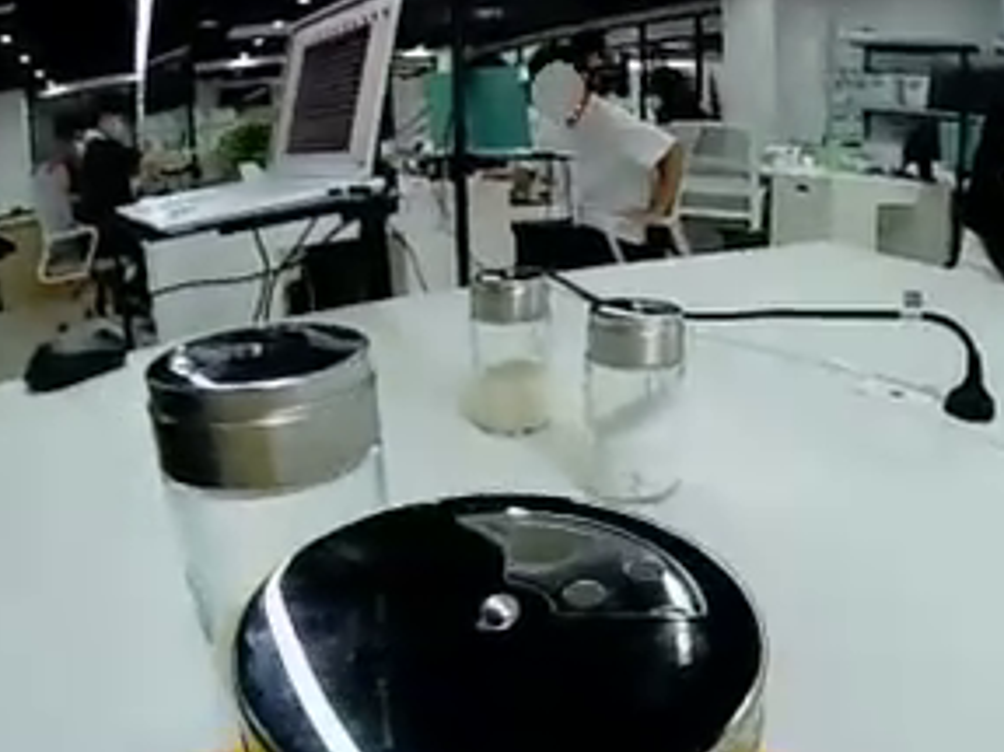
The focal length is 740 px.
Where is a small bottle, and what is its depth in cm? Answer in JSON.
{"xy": [634, 337], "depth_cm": 31.2}
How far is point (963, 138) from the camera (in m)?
3.031
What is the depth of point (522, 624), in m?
0.077
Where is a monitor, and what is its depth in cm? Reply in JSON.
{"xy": [341, 50], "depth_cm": 81.9}
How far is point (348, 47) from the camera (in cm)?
80.6
